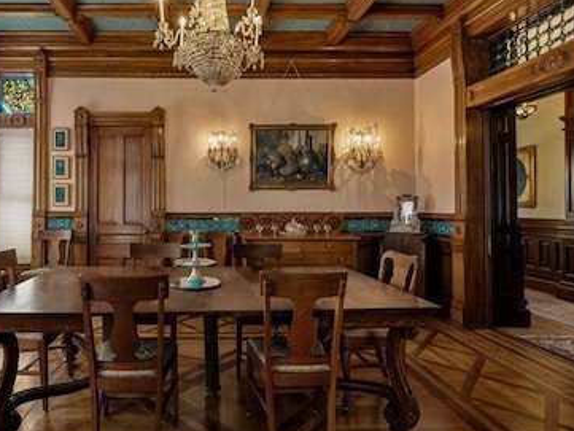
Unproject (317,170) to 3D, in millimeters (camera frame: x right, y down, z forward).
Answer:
(375, -644, 6368)

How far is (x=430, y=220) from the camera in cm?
625

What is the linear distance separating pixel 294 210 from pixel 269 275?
410cm

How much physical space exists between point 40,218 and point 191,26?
12.2 ft

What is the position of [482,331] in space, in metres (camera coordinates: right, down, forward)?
(2.06, 1.26, 5.26)

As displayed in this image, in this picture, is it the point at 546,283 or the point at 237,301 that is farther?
the point at 546,283

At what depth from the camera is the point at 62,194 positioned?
569 centimetres

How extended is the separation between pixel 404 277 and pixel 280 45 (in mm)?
4121

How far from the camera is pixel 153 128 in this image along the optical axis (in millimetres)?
5877

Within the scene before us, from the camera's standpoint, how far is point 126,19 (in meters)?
5.22

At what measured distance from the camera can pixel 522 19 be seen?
4.92 meters

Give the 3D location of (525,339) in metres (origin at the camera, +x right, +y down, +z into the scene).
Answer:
(2.35, 1.25, 4.99)

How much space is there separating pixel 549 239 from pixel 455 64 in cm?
370

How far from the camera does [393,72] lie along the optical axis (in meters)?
6.57

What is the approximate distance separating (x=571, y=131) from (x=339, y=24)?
4.04 m

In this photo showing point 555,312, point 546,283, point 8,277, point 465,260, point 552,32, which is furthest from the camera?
point 546,283

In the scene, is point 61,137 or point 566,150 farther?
point 566,150

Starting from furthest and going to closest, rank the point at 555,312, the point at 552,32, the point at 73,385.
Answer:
the point at 555,312 > the point at 552,32 > the point at 73,385

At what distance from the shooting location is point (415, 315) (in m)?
2.56

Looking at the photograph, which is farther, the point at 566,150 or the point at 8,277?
the point at 566,150

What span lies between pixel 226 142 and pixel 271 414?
4.26 metres

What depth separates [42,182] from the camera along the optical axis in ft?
18.3

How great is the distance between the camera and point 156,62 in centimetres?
584
